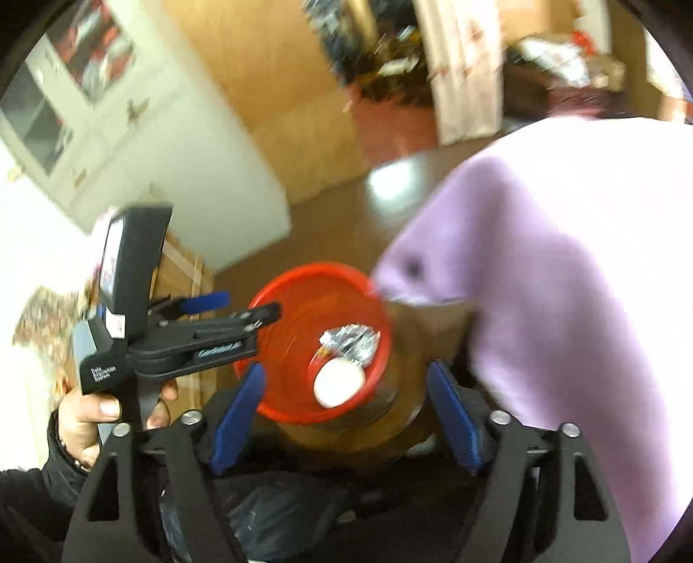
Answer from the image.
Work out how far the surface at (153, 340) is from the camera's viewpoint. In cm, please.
12.9 cm
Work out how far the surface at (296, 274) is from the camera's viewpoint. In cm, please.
35.3 cm
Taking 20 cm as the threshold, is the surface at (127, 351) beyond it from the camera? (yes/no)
No
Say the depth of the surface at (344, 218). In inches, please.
49.2 in
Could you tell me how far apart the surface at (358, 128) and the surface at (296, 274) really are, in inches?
82.1 in
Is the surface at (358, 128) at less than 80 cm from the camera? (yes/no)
No
